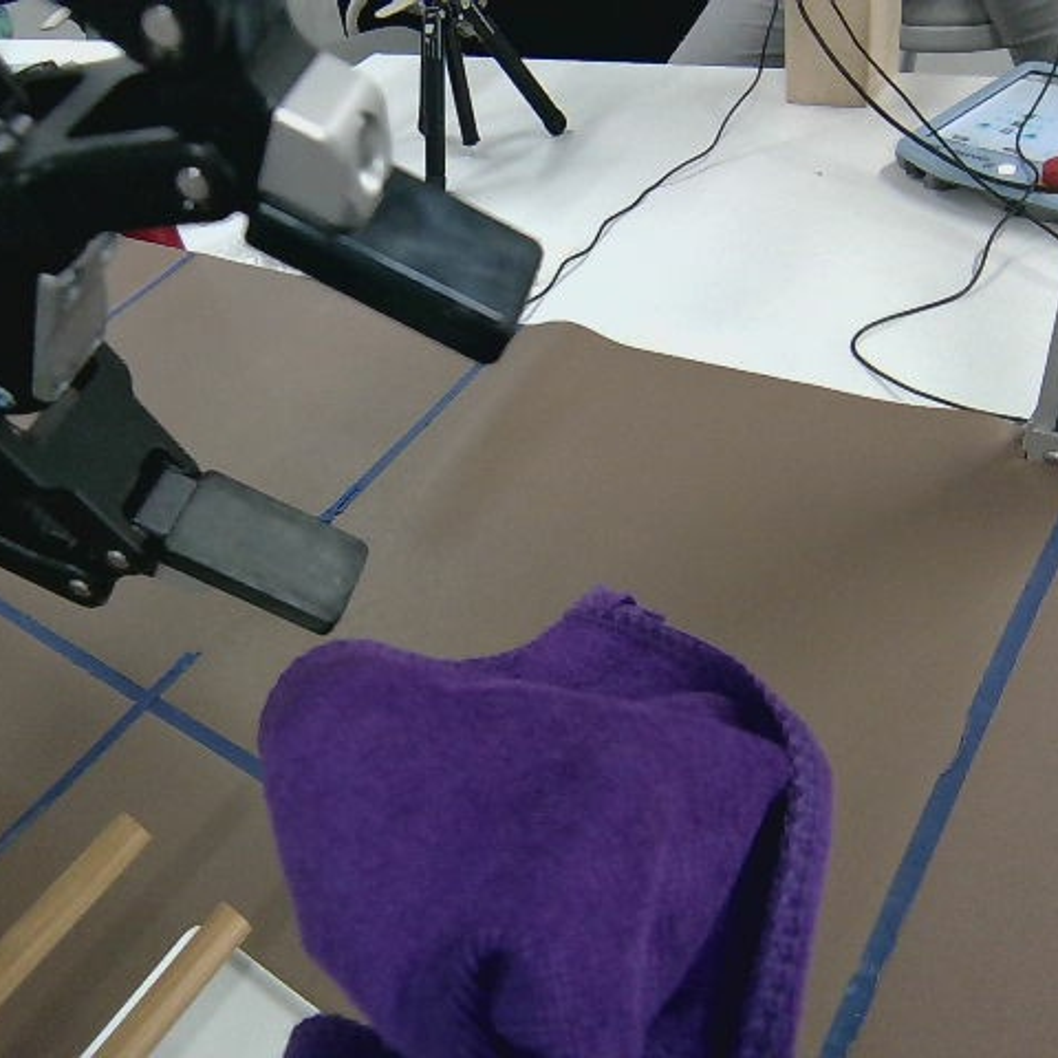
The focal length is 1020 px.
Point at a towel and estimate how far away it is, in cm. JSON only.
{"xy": [571, 871], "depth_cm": 15.2}
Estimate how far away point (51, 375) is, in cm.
20.2
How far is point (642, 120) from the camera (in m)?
1.240
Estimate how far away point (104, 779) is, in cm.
57.0
